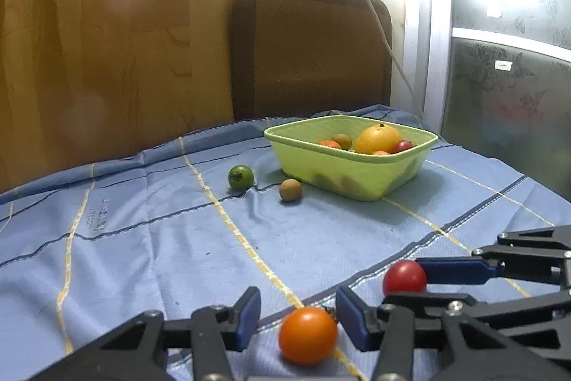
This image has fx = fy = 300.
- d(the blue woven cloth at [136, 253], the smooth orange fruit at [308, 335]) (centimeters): 16.5
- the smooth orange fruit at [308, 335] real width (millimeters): 28
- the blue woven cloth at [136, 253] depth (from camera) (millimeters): 213
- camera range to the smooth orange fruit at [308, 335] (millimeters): 124
